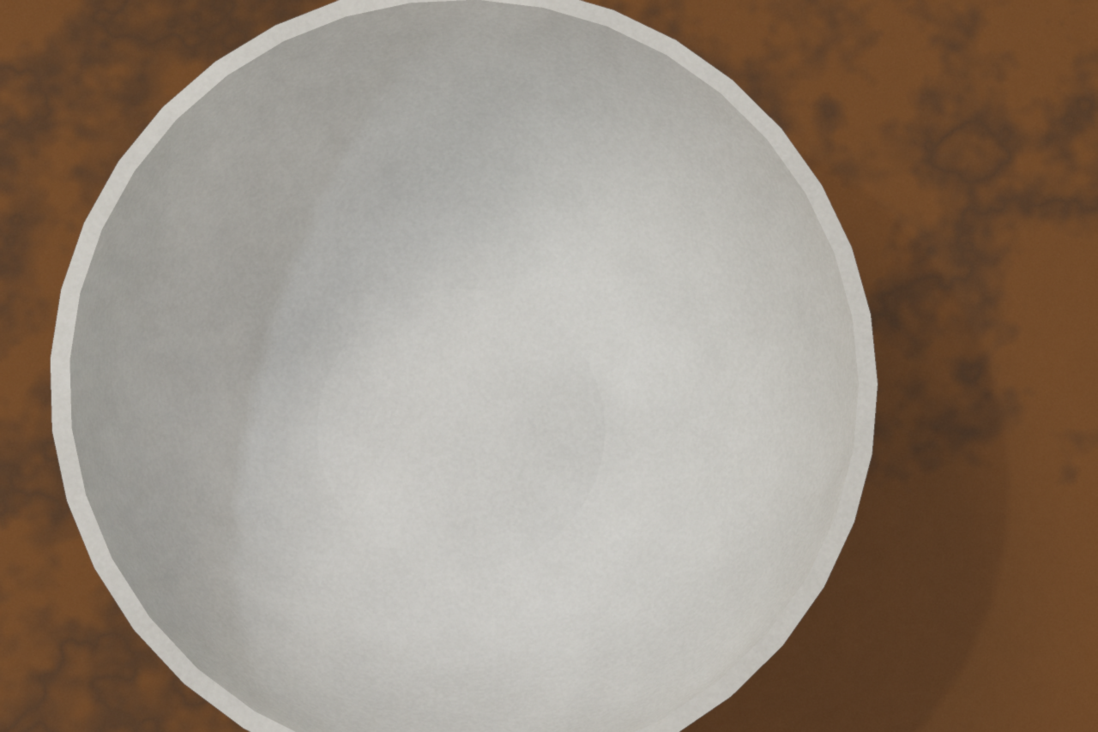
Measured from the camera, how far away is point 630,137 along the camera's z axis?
41.9 centimetres

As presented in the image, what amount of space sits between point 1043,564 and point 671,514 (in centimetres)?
6.9

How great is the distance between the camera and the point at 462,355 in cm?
43.3

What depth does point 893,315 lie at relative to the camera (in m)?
0.44

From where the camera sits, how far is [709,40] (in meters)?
0.45

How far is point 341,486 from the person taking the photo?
426mm

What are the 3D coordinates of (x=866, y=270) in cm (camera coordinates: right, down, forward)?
(5.8, -1.8, 44.4)

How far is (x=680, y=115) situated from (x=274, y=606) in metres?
0.11

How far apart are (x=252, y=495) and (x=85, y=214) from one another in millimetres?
62

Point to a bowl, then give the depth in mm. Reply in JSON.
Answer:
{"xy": [463, 376], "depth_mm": 432}

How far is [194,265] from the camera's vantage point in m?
0.41

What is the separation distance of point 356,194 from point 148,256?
4.2 cm

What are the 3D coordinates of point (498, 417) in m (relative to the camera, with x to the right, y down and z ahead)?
(-0.009, 0.009, 0.430)

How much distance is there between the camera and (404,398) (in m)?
0.43

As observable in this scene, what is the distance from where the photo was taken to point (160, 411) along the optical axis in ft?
1.35

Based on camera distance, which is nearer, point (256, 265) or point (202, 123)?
point (202, 123)
